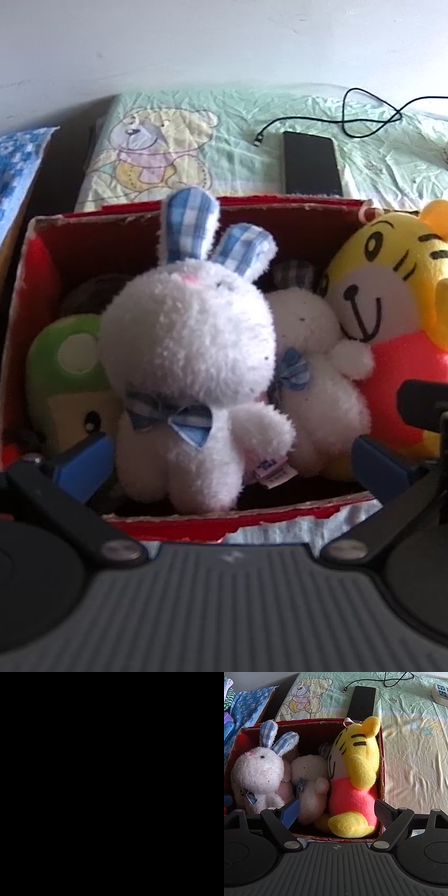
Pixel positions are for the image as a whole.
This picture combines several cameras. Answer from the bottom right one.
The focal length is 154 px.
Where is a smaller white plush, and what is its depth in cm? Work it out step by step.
Pixel: (310, 777)
Endpoints: (307, 755), (315, 820)
Span in the image = sqrt((315 - 307)^2 + (820 - 755)^2) = 65 px
Real span ≈ 10.4 cm
Distance = focal length * real span / span in the image = 154 * 10.4 / 65 = 24.6 cm
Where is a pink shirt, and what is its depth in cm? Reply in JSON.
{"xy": [351, 801], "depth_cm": 19.1}
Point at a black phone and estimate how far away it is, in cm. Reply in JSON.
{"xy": [361, 701], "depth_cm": 43.8}
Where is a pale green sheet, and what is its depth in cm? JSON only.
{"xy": [429, 753], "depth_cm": 35.1}
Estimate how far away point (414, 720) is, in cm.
40.1
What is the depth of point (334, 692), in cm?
48.2
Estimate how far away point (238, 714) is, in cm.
51.4
